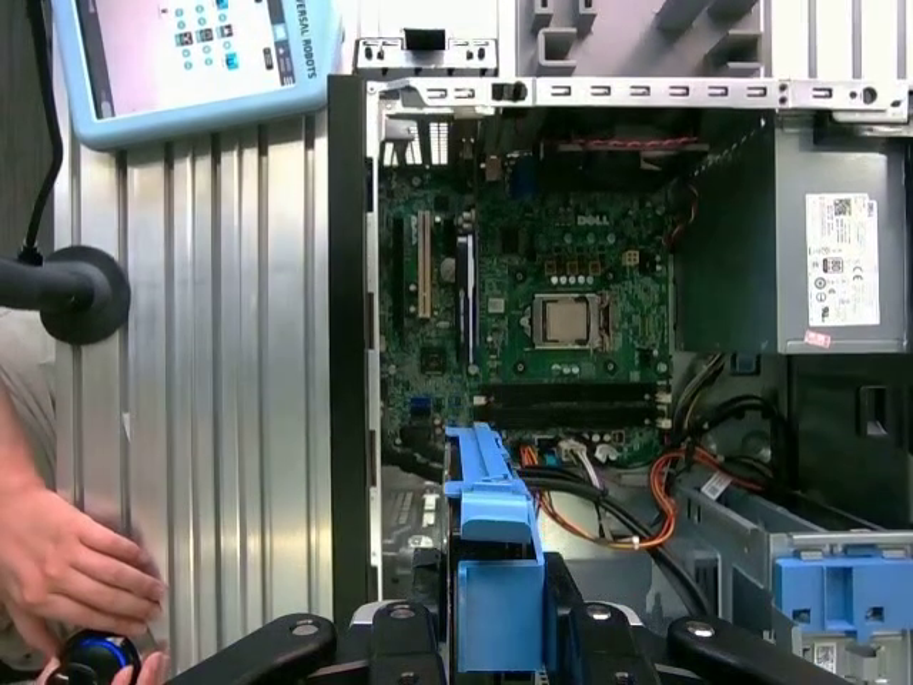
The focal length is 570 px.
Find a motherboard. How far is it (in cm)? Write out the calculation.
Pixel: (524, 300)
Edge pixels: (520, 440), (527, 187)
Apparent size = sqrt((527 - 520)^2 + (440 - 187)^2) = 253 px
Real size: about 20.7 cm
Distance = focal length * real size / apparent size = 570 * 20.7 / 253 = 46.6 cm
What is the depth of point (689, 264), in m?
0.451
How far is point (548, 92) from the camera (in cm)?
30.9
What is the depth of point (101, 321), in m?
0.469
